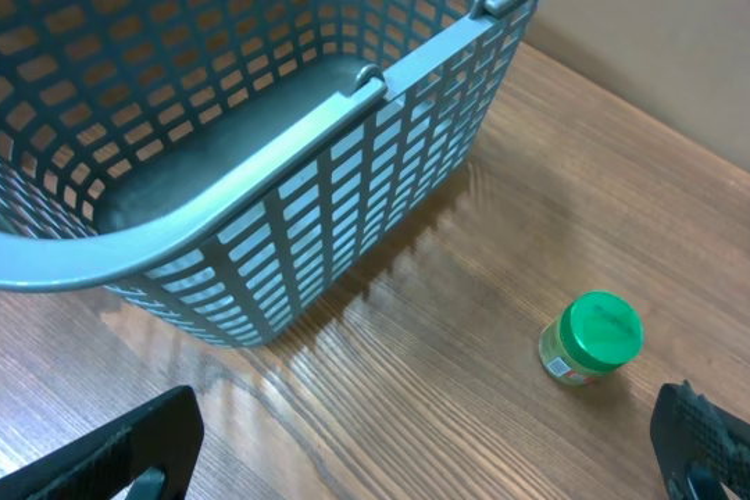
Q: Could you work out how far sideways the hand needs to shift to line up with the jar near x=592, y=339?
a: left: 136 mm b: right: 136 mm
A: b
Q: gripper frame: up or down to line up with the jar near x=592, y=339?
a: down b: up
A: a
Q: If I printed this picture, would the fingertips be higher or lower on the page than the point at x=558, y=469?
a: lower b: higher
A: b
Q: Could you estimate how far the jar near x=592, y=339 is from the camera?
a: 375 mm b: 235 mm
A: a
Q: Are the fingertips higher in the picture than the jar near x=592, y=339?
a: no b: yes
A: a
